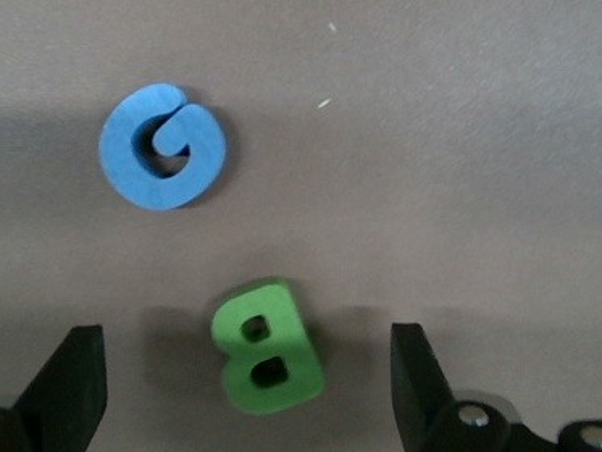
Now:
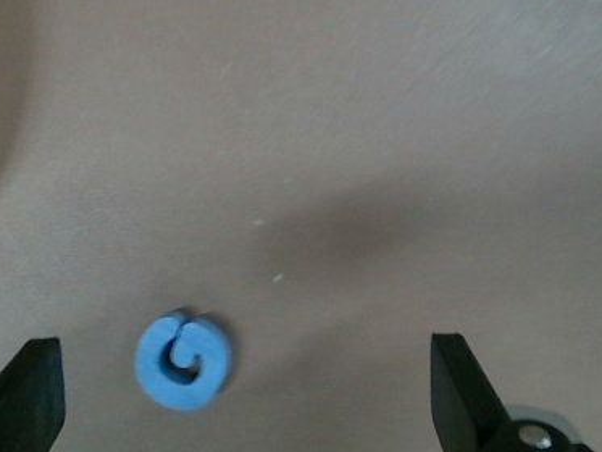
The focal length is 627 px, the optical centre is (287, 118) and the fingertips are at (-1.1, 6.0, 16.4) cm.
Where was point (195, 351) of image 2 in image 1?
[185, 141]
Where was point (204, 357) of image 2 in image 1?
[193, 153]
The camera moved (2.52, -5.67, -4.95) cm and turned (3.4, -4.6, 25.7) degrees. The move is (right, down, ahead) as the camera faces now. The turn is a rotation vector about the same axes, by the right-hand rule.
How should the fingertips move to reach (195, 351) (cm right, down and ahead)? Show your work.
In image 1: (185, 141)
Lens distortion: small
With the camera's turn undone = (185, 141) rotated by (-3.4, 4.6, -25.7) degrees = (262, 208)
Shift in y = 208 - 351 = -143 px
Pixels from centre = 208 - 118 = 90 px
Depth = (focal length * move down - pixels from centre * move ahead) / shift = (627 * (-5.67) - 90 * (-4.95)) / (-143) = (-3555.09 - (-445.5)) / (-143) = -3109.59 / (-143) = 21.7 cm
Right of the camera = (x - centre x) * depth / focal length = (195 - 287) * 21.7 / 627 = -3.2 cm
Down from the camera = (y - centre y) * depth / focal length = (351 - 118) * 21.7 / 627 = 8.1 cm
From the fingertips = (right, down, depth) - fingertips = (-3.2, 8.1, 21.7) - (-1.1, 6.0, 16.4) = (-2.1, 2.1, 5.3) cm
Is that point where the fingertips would close? no
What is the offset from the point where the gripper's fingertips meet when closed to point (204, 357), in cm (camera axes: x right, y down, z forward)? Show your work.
In image 1: (193, 153)
Lens distortion: small
With the camera's turn undone = (193, 153) rotated by (-3.4, 4.6, -25.7) degrees = (274, 215)
Shift in y = 215 - 357 = -142 px
Pixels from centre = 215 - 118 = 97 px
Depth = (focal length * move down - pixels from centre * move ahead) / shift = (627 * (-5.67) - 97 * (-4.95)) / (-142) = (-3555.09 - (-480.15)) / (-142) = -3074.94 / (-142) = 21.7 cm
Right of the camera = (x - centre x) * depth / focal length = (204 - 287) * 21.7 / 627 = -2.9 cm
Down from the camera = (y - centre y) * depth / focal length = (357 - 118) * 21.7 / 627 = 8.3 cm
From the fingertips = (right, down, depth) - fingertips = (-2.9, 8.3, 21.7) - (-1.1, 6.0, 16.4) = (-1.8, 2.3, 5.3) cm
Is that point where the fingertips would close? no
